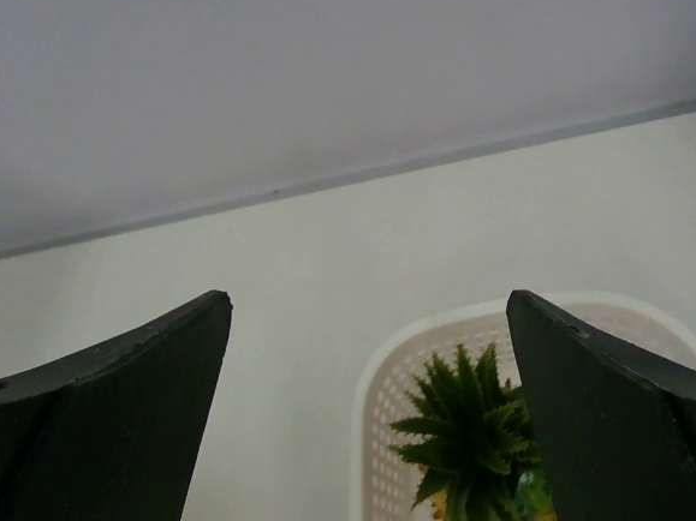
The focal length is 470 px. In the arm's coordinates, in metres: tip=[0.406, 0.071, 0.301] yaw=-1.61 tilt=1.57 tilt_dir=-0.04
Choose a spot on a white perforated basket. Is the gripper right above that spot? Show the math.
White perforated basket: at (384, 481)
Where the gripper would land: (430, 423)
Offset right in the picture ≈ -0.052 m
Offset up in the picture ≈ 0.000 m
Picture right, in the arm's axes = (cos(yaw), sin(yaw)) = (cos(-1.61), sin(-1.61)) = (-0.039, -0.999)
Picture up, in the arm's axes = (-sin(yaw), cos(yaw)) = (0.999, -0.039)
Move = offset right · picture right + offset up · picture up = -0.052 · (-0.039, -0.999) + 0.000 · (0.999, -0.039) = (0.002, 0.052) m
Target = tip + move = (0.406, 0.071) + (0.002, 0.052) = (0.408, 0.123) m
Distance to move = √(0.002² + 0.052²) = 0.052 m
Lined up (within 0.02 m)? 0.052 ≥ 0.02, so no
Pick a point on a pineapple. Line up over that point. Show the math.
Pineapple: at (477, 445)
Where the gripper would land: (430, 423)
Offset right in the picture ≈ 0.021 m
Offset up in the picture ≈ -0.011 m
Picture right, in the arm's axes = (cos(yaw), sin(yaw)) = (cos(-1.61), sin(-1.61)) = (-0.039, -0.999)
Picture up, in the arm's axes = (-sin(yaw), cos(yaw)) = (0.999, -0.039)
Move = offset right · picture right + offset up · picture up = 0.021 · (-0.039, -0.999) + (-0.011) · (0.999, -0.039) = (-0.012, -0.021) m
Target = tip + move = (0.406, 0.071) + (-0.012, -0.021) = (0.394, 0.050) m
Distance to move = √((-0.012)² + (-0.021)²) = 0.024 m
Lined up before the move (within 0.02 m)? 0.024 ≥ 0.02, so no
